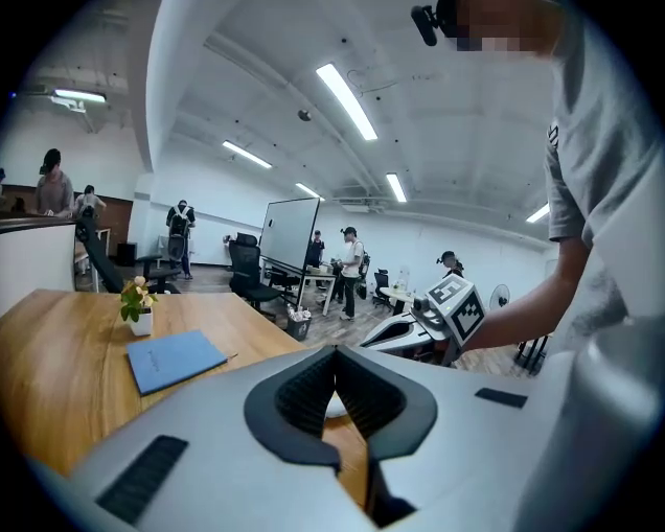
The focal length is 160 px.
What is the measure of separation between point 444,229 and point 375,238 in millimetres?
2122

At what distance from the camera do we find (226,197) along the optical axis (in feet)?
12.207

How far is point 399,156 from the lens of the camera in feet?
10.014

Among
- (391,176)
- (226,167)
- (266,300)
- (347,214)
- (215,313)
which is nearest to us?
(215,313)

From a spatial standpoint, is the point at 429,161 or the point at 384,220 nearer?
the point at 429,161

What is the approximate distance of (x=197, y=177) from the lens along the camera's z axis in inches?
116.09

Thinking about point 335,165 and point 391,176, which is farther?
point 335,165

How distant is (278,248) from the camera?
218.7 cm

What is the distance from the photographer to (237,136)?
2.734 metres

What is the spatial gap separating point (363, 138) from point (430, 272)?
149.84 inches

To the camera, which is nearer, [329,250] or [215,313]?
[215,313]

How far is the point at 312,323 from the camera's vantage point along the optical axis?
7.685 ft

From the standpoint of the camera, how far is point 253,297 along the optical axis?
1672 mm

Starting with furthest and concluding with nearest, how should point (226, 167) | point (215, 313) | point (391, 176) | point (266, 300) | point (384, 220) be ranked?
point (384, 220) > point (226, 167) > point (391, 176) > point (266, 300) > point (215, 313)

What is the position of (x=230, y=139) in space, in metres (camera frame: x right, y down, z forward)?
(-2.451, -3.060, 2.794)

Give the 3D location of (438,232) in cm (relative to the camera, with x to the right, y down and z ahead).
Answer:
(311.3, -98.4, 408.3)

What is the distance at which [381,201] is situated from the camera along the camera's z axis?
459.3 centimetres

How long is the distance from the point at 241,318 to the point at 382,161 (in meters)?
4.289

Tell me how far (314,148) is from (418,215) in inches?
130.10

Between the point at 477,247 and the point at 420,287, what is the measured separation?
80.46 inches

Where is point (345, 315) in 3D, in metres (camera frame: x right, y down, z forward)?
(0.249, 0.938, 2.921)

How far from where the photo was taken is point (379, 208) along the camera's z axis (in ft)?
15.102

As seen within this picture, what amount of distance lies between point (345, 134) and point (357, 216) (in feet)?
9.376
